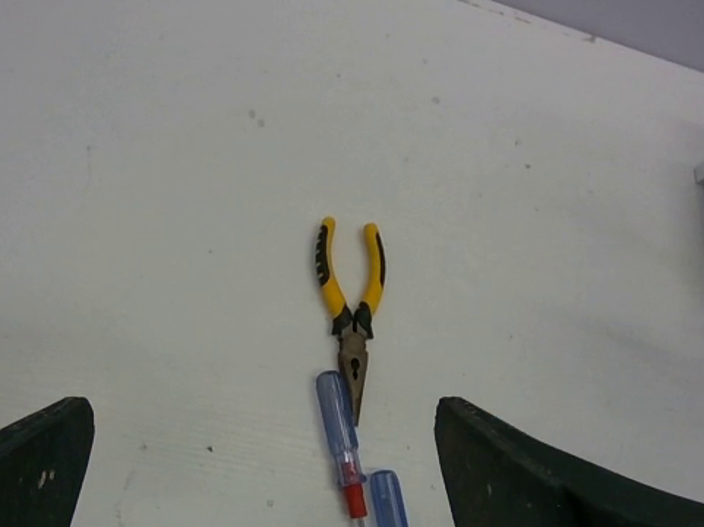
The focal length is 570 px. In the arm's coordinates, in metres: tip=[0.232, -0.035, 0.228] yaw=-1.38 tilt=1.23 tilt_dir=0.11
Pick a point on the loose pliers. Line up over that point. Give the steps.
Loose pliers: at (354, 347)
Going straight down, the gripper lands at: (193, 489)
Error right in the picture ≈ 0.112 m
Error up in the picture ≈ 0.103 m
Picture right, in the arm's axes = (cos(yaw), sin(yaw)) = (cos(-1.38), sin(-1.38)) = (0.190, -0.982)
Picture up, in the arm's axes = (-sin(yaw), cos(yaw)) = (0.982, 0.190)
Move = error right × picture right + error up × picture up = 0.112 × (0.190, -0.982) + 0.103 × (0.982, 0.190) = (0.122, -0.090) m
Goal = tip + move = (0.232, -0.035) + (0.122, -0.090) = (0.354, -0.125) m
Length of the move = √(0.122² + (-0.090)²) = 0.152 m
Lined up before moving (within 0.02 m)? 0.152 ≥ 0.02, so no
